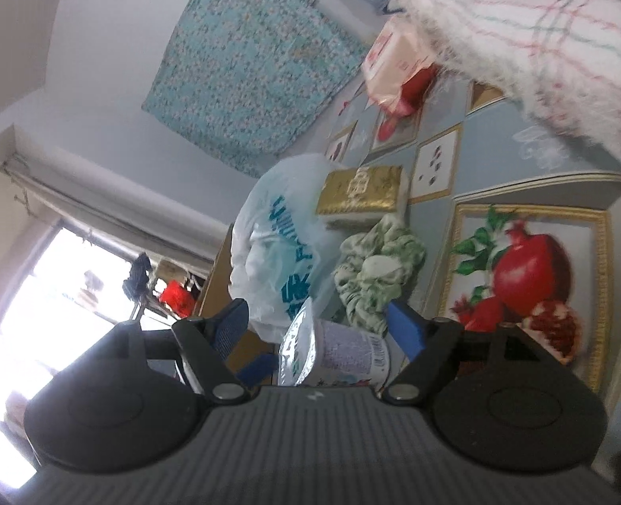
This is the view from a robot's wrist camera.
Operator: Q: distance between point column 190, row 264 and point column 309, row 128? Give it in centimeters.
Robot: Roughly 123 centimeters
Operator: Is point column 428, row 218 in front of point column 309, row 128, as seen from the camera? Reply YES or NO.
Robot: YES
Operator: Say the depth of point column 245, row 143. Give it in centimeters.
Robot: Roughly 202 centimeters
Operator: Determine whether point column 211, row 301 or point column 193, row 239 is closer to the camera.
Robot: Point column 211, row 301
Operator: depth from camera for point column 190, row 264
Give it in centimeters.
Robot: Roughly 190 centimeters
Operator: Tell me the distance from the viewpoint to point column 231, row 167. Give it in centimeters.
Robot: Roughly 215 centimeters
